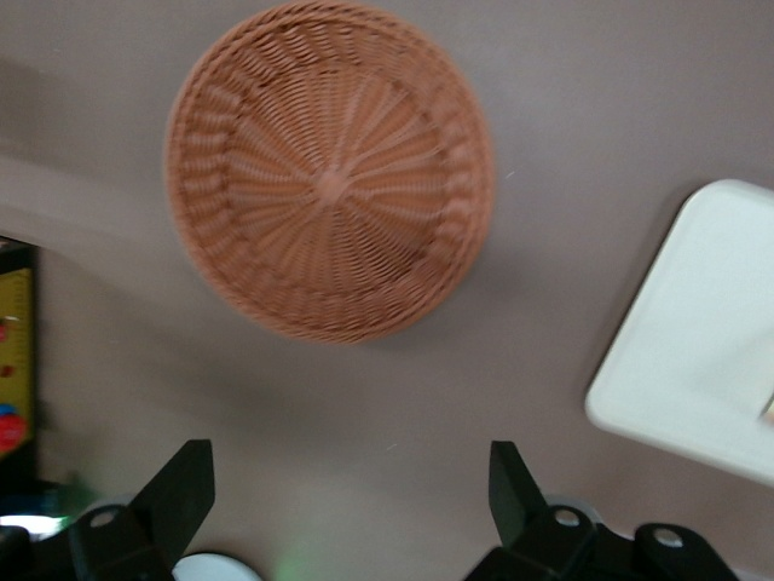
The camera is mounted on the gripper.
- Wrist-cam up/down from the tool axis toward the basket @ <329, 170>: Up.
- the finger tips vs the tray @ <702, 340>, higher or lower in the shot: Lower.
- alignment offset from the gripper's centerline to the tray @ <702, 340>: Right: 32.5cm / down: 4.1cm.
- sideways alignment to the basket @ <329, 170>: Left: 4.4cm.
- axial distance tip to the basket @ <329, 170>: 30.9cm.
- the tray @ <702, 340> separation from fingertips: 44.2cm.
